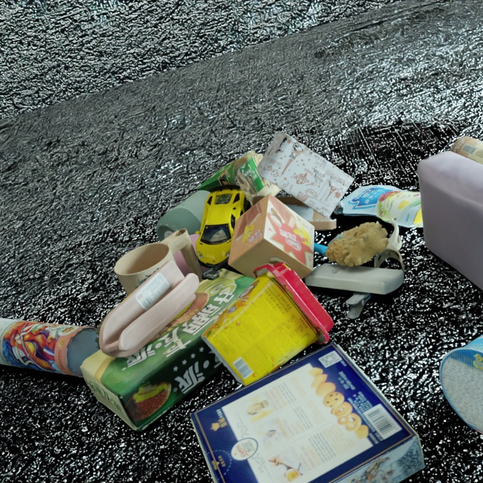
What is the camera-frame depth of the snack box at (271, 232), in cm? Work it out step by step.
Edge pixels: (231, 242), (314, 242)
True size across the view ≈ 11.8 cm
Size in the image = 314 − 231 = 83 px
Focal length ≈ 620 px
Depth = focal length × true size / size in the image = 620 × 11.8 / 83 = 88.1 cm
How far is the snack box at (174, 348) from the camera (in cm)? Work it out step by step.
Edge pixels: (89, 388), (253, 279)
True size across the view ≈ 25.5 cm
Size in the image = √((253 − 89)² + (388 − 279)²) = 197 px
Depth = focal length × true size / size in the image = 620 × 25.5 / 197 = 80.3 cm
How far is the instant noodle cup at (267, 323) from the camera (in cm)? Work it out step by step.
Edge pixels: (220, 361), (309, 290)
True size across the view ≈ 13.6 cm
Size in the image = √((309 − 220)² + (361 − 290)²) = 114 px
Depth = focal length × true size / size in the image = 620 × 13.6 / 114 = 74.0 cm
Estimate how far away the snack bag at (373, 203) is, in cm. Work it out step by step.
Edge pixels: (339, 202), (422, 217)
True size across the view ≈ 13.8 cm
Size in the image = √((422 − 339)² + (217 − 202)²) = 84 px
Depth = focal length × true size / size in the image = 620 × 13.8 / 84 = 101.9 cm
